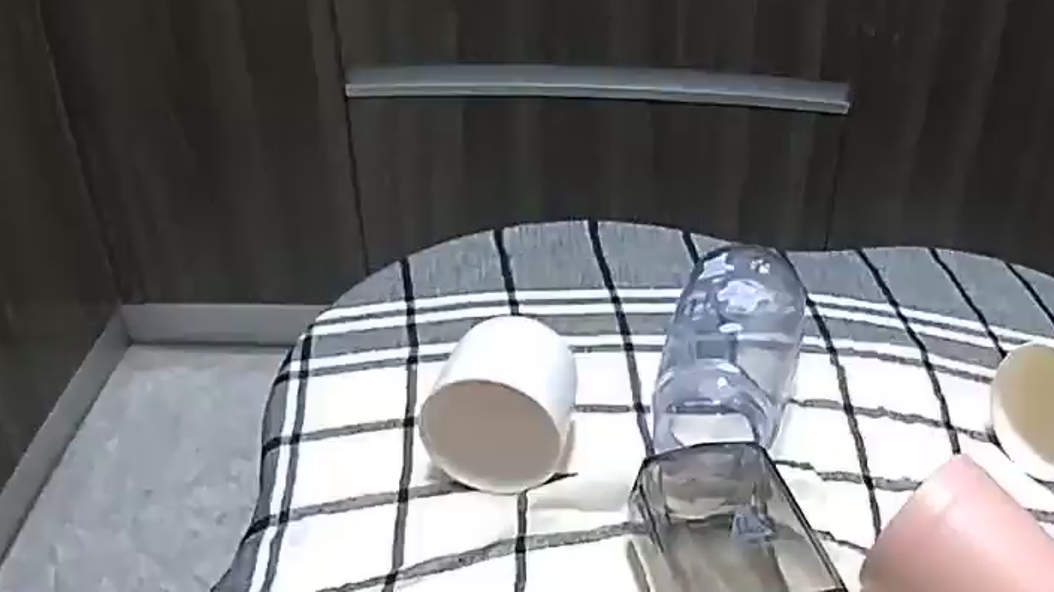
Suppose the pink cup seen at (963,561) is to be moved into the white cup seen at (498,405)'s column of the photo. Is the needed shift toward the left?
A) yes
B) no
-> A)
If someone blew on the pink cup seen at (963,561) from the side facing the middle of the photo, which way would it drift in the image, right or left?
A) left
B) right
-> B)
